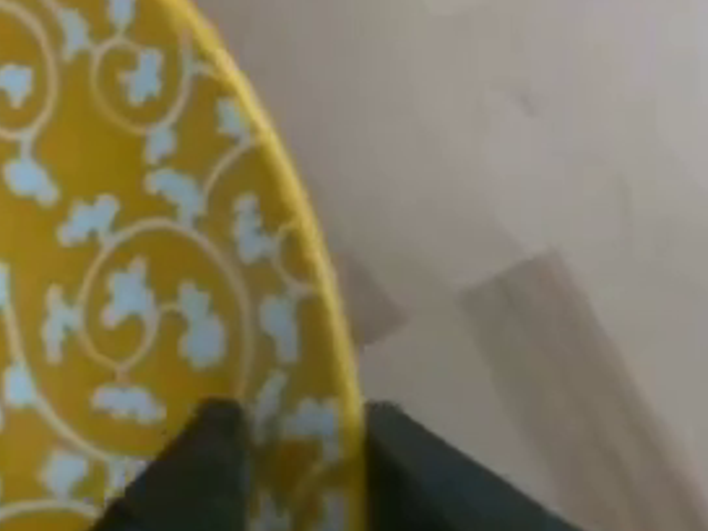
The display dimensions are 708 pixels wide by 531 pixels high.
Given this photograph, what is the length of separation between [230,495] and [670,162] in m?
0.089

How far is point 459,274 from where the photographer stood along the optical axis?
0.130 meters

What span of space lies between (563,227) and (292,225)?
0.050m

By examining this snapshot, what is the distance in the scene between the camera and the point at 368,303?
5.05 inches

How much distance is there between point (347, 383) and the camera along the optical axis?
3.78 inches

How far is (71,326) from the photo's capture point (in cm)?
11.1

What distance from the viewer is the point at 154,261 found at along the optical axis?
0.355 ft

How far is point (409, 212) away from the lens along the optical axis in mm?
131

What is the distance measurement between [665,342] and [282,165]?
0.213ft

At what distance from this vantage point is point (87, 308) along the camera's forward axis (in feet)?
0.365

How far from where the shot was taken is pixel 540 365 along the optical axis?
128mm

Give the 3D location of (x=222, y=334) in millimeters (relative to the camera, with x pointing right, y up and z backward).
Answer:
(-17, -9, -104)

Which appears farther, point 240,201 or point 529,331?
point 529,331

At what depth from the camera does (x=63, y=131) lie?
112mm

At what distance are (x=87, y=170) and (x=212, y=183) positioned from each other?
0.066 ft

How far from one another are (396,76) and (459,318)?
39 mm

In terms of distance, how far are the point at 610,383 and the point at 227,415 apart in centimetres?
6.0

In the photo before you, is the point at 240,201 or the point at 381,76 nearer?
the point at 240,201

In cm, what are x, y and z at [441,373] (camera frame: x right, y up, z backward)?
(1.2, -1.6, -12.7)

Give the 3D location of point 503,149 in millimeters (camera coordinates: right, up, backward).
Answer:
(22, 18, -134)

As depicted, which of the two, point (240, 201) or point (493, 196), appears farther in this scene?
point (493, 196)
